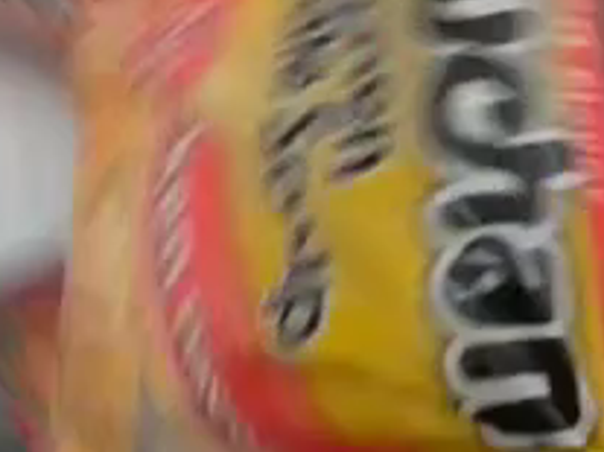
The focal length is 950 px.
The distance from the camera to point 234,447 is 0.108 m.
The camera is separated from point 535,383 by 0.084 m.
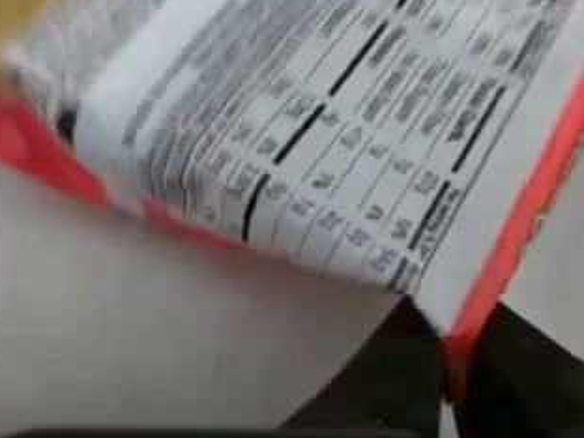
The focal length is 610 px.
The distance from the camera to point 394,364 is 0.071 m.
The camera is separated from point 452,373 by 0.085 m.
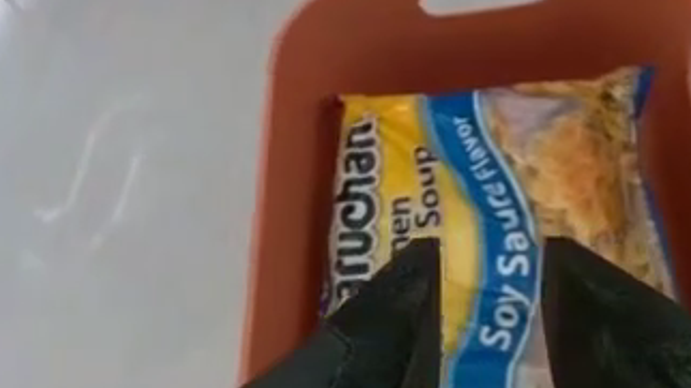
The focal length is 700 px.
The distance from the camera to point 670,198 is 0.229 m.
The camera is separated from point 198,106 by 0.345 m.
